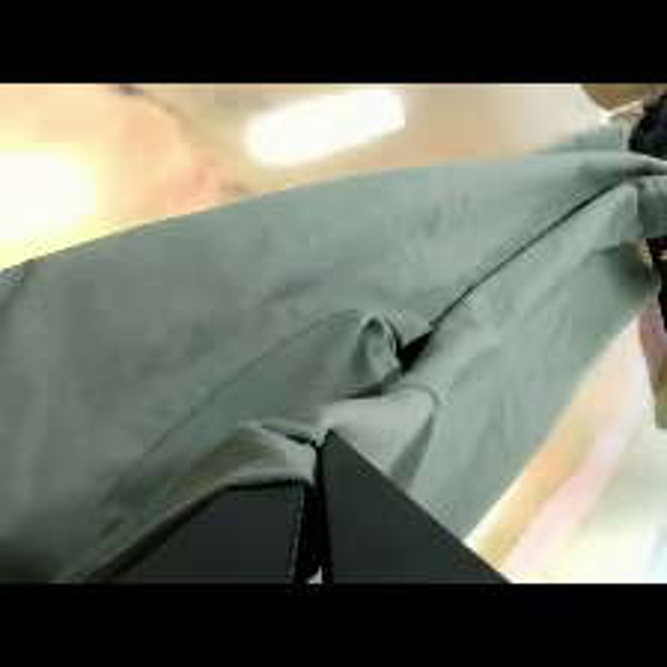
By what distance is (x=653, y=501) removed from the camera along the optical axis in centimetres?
64.7

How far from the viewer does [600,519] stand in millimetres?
555

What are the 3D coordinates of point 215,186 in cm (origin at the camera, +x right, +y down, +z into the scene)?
(-3.9, -6.6, 29.7)

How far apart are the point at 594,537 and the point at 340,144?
367 millimetres

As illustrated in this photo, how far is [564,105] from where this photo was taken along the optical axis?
1.892ft

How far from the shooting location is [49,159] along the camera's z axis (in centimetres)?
24.6

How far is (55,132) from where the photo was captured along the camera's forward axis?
0.815ft

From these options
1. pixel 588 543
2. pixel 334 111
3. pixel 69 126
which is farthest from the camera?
pixel 588 543

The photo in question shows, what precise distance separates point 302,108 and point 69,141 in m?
0.128

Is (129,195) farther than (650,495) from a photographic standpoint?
No

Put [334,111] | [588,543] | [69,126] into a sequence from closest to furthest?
1. [69,126]
2. [334,111]
3. [588,543]

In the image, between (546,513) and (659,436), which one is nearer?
(546,513)

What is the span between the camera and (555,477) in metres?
0.503

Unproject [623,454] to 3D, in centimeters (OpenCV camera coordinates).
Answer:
(26.5, 9.2, 60.5)

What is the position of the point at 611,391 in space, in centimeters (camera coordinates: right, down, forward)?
(25.0, 3.9, 59.4)

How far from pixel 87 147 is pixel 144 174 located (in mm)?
24

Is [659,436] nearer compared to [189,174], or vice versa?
[189,174]

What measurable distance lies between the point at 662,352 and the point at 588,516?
24.1cm

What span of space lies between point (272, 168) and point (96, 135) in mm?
87

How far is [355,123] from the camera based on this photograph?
37.2cm

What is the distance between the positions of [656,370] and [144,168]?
1.893 feet

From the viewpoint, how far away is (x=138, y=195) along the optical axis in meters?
0.269

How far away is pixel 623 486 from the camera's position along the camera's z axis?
0.598 meters
